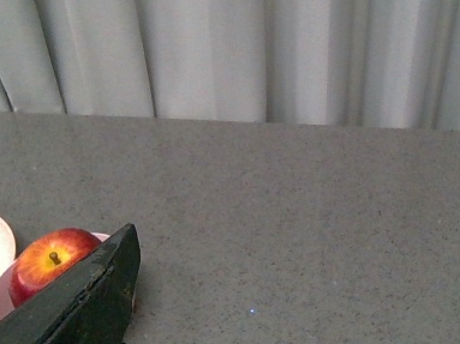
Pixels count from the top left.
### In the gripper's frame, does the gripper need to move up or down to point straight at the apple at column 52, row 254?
down

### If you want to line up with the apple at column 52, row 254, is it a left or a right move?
left

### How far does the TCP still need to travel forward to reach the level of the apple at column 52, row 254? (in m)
0.192

